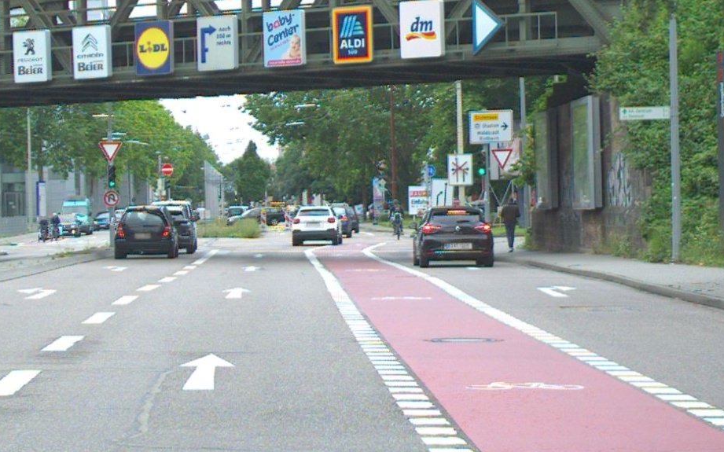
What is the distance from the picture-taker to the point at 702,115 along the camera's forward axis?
178 ft

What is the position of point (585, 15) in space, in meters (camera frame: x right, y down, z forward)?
(5.72, -5.36, 69.33)

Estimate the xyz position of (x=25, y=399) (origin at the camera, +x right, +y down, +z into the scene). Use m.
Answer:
(-2.49, 1.27, 19.84)

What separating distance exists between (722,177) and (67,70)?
25568 mm

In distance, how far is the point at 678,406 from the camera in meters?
19.3

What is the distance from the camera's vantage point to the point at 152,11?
7620 centimetres

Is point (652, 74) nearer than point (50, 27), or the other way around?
point (652, 74)

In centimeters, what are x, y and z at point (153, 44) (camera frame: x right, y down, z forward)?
(-598, -517, 7722)

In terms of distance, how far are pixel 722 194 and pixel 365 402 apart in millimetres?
38716

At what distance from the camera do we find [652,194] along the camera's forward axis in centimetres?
6278

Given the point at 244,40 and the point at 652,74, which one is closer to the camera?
the point at 652,74

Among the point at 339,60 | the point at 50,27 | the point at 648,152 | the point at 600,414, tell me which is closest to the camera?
the point at 600,414

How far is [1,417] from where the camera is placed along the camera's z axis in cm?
1825

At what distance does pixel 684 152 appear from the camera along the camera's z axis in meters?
59.8

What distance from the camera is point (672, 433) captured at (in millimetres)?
17139

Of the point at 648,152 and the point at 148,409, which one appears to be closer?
the point at 148,409

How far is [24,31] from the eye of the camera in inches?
3094

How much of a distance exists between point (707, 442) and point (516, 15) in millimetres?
53066

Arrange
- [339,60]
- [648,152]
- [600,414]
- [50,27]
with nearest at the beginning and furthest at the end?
1. [600,414]
2. [648,152]
3. [339,60]
4. [50,27]

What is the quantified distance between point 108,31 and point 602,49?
51.3 feet

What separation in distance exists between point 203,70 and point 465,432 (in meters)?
58.2

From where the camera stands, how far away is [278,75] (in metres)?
73.5

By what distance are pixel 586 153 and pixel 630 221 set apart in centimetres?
1055
